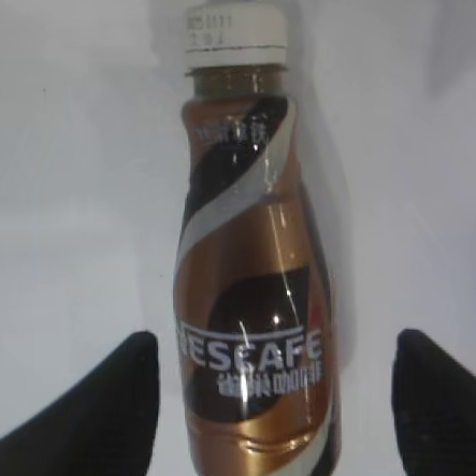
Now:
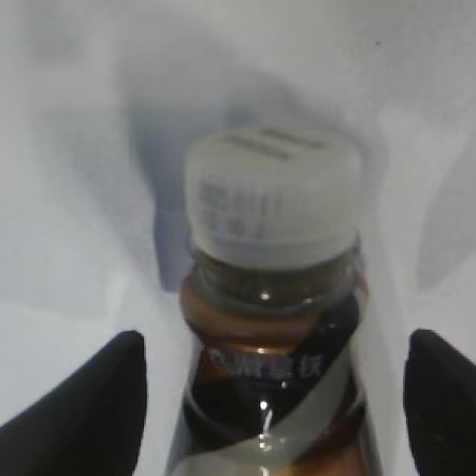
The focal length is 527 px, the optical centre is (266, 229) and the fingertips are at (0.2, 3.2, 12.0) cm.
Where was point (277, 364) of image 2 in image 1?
[237, 128]
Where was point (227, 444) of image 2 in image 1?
[213, 196]
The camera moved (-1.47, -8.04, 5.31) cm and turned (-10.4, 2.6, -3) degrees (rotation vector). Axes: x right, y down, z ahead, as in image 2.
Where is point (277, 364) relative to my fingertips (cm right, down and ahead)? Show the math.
In image 1: (237, 128)
Lens distortion: small
With the camera's turn undone = (237, 128) rotated by (10.4, -2.6, 3) degrees = (219, 21)
Shift in y = 21 − 364 = -343 px
Pixels from centre = 21 − 229 = -208 px
Depth = (focal length × move down − pixels from centre × move ahead) ÷ shift = (527 × (-8.04) − (-208) × 5.31) ÷ (-343) = (-4237.08 − (-1104.48)) ÷ (-343) = -3132.6 ÷ (-343) = 9.1 cm
Right of the camera = (x − centre x) × depth ÷ focal length = (277 − 266) × 9.1 ÷ 527 = 0.2 cm
Down from the camera = (y − centre y) × depth ÷ focal length = (364 − 229) × 9.1 ÷ 527 = 2.3 cm
From the fingertips = (right, down, depth) − fingertips = (0.2, 2.3, 9.1) − (0.2, 3.2, 12.0) = (0.0, -0.9, -2.9) cm
Between the fingers? no
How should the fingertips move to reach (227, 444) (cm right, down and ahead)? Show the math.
In image 1: (213, 196)
Lens distortion: small
With the camera's turn undone = (213, 196) rotated by (10.4, -2.6, 3) degrees = (191, 94)
Shift in y = 94 − 444 = -350 px
Pixels from centre = 94 − 229 = -135 px
Depth = (focal length × move down − pixels from centre × move ahead) ÷ shift = (527 × (-8.04) − (-135) × 5.31) ÷ (-350) = (-4237.08 − (-716.85)) ÷ (-350) = -3520.23 ÷ (-350) = 10.1 cm
Right of the camera = (x − centre x) × depth ÷ focal length = (227 − 266) × 10.1 ÷ 527 = -0.7 cm
Down from the camera = (y − centre y) × depth ÷ focal length = (444 − 229) × 10.1 ÷ 527 = 4.1 cm
From the fingertips = (right, down, depth) − fingertips = (-0.7, 4.1, 10.1) − (0.2, 3.2, 12.0) = (-0.9, 0.9, -1.9) cm
Between the fingers? yes
